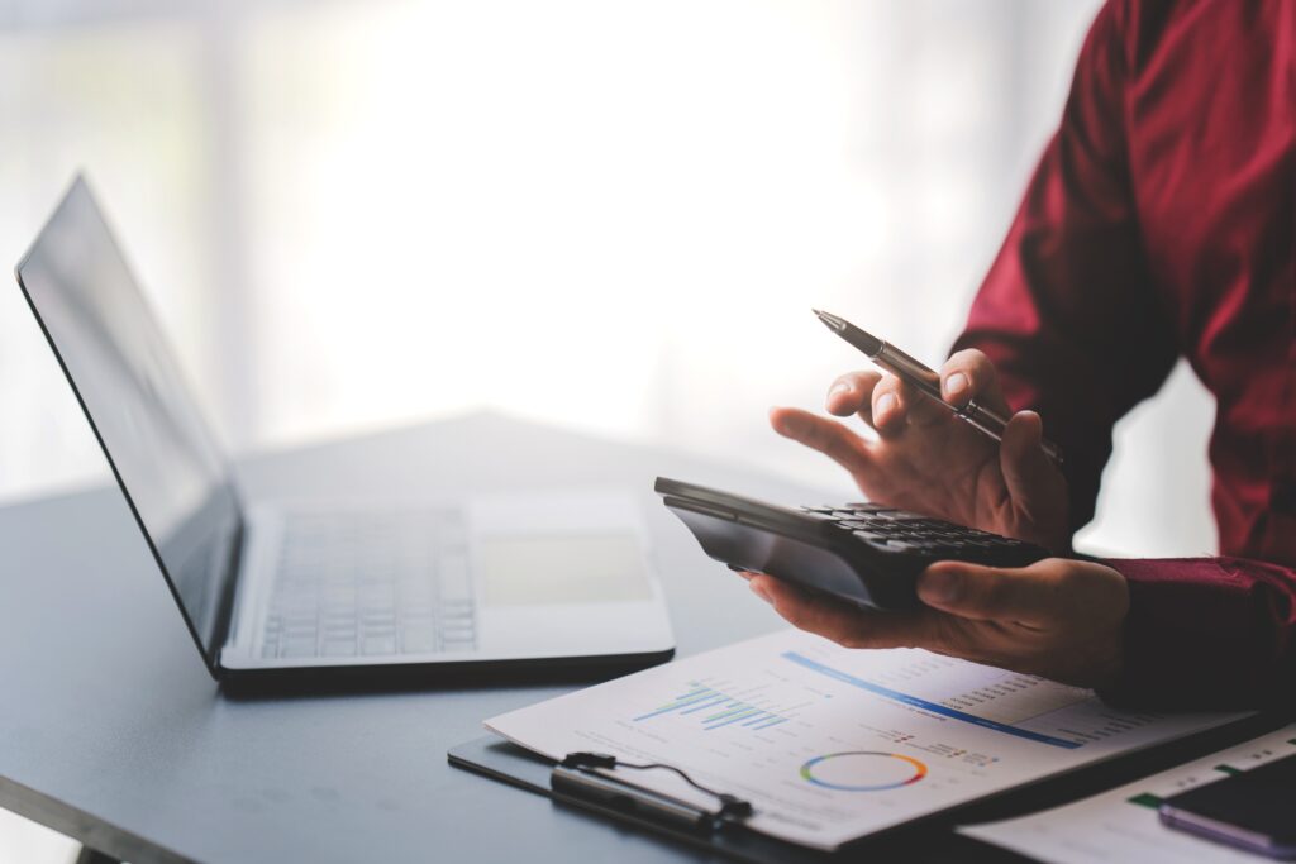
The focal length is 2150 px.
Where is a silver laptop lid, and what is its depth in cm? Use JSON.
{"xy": [137, 411], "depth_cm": 101.6}
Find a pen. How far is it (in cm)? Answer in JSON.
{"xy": [924, 380], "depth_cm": 101.1}
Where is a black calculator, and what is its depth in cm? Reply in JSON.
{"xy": [838, 543], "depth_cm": 82.1}
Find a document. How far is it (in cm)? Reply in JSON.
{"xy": [839, 734], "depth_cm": 85.8}
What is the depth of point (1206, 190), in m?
1.18
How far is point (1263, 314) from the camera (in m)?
1.15
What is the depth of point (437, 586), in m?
1.06
